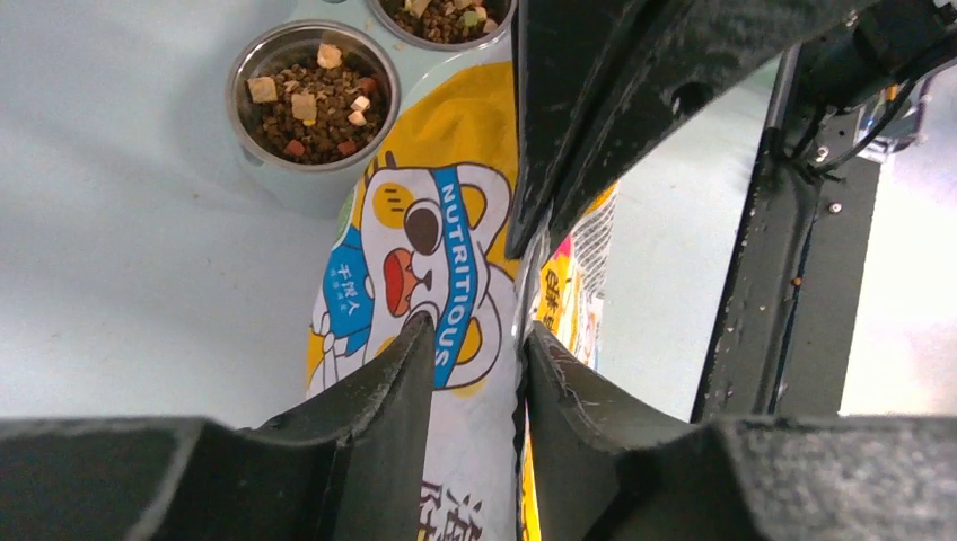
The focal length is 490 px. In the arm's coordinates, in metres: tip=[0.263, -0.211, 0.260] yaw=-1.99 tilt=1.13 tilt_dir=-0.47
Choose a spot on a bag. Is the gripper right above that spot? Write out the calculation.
Bag: pixel (440, 248)
Spot straight below the gripper: (466, 342)
Offset right in the picture ≈ -0.010 m
Offset up in the picture ≈ 0.043 m
Picture right, in the arm's axes = (cos(yaw), sin(yaw)) = (cos(-1.99), sin(-1.99)) = (-0.407, -0.913)
Picture up, in the arm's axes = (-sin(yaw), cos(yaw)) = (0.913, -0.407)
Move = offset right × picture right + offset up × picture up = -0.010 × (-0.407, -0.913) + 0.043 × (0.913, -0.407) = (0.043, -0.008) m
Target = tip + move = (0.263, -0.211) + (0.043, -0.008) = (0.306, -0.219) m
Distance to move = √(0.043² + (-0.008)²) = 0.044 m
Lined up (within 0.02 m)? 0.044 ≥ 0.02, so no
